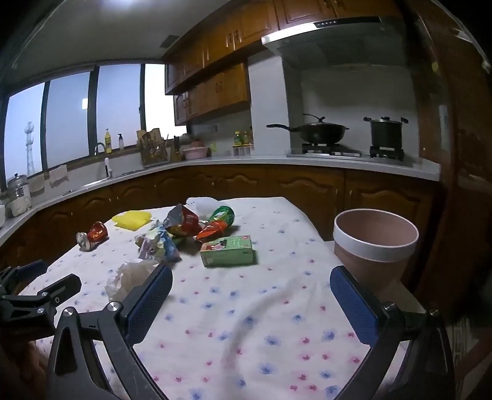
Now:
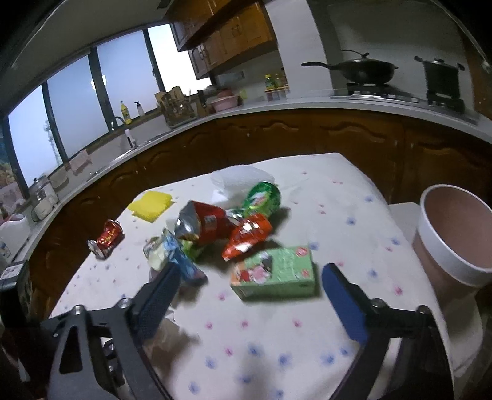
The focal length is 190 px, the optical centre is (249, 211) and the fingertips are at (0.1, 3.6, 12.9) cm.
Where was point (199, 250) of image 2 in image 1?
[178, 239]
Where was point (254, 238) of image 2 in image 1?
[216, 230]
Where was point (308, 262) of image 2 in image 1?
[248, 241]
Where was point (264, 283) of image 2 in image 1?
[220, 250]
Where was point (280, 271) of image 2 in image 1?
[231, 245]
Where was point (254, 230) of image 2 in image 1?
[216, 226]
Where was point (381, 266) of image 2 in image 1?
[300, 250]
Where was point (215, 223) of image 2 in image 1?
[192, 220]
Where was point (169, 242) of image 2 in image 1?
[161, 227]
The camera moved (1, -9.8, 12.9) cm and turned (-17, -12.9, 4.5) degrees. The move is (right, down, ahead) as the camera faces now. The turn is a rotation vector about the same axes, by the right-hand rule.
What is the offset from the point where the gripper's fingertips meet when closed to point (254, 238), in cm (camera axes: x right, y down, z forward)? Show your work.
In image 1: (216, 230)
Lens distortion: small
Without the rotation = (216, 230) rotated by (17, 12.9, -4.5) degrees = (259, 174)
Disparity in y = 174 − 238 = -64 px
Pixels from centre = 174 − 211 = -37 px
Depth = (focal length × move down − pixels from centre × move ahead) / disparity = (190 × (-9.8) − (-37) × 12.9) / (-64) = (-1862 − (-477.3)) / (-64) = -1384.7 / (-64) = 21.6 cm
Right of the camera = (x − centre x) × depth / focal length = (254 − 249) × 21.6 / 190 = 0.6 cm
Down from the camera = (y − centre y) × depth / focal length = (238 − 211) × 21.6 / 190 = 3.1 cm
From the fingertips = (right, down, depth) − fingertips = (0.6, 3.1, 21.6) − (0.1, 3.6, 12.9) = (0.5, -0.5, 8.7) cm
Between the fingers? no
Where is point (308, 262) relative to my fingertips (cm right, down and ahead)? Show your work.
In image 1: (248, 241)
Lens distortion: small
Without the rotation = (248, 241) rotated by (17, 12.9, -4.5) degrees = (292, 182)
Disparity in y = 182 − 262 = -80 px
Pixels from centre = 182 − 211 = -29 px
Depth = (focal length × move down − pixels from centre × move ahead) / disparity = (190 × (-9.8) − (-29) × 12.9) / (-80) = (-1862 − (-374.1)) / (-80) = -1487.9 / (-80) = 18.6 cm
Right of the camera ≈ 6.1 cm
Down from the camera ≈ 5.3 cm
From the fingertips = (right, down, depth) − fingertips = (6.1, 5.3, 18.6) − (0.1, 3.6, 12.9) = (6.0, 1.7, 5.7) cm
Between the fingers? no
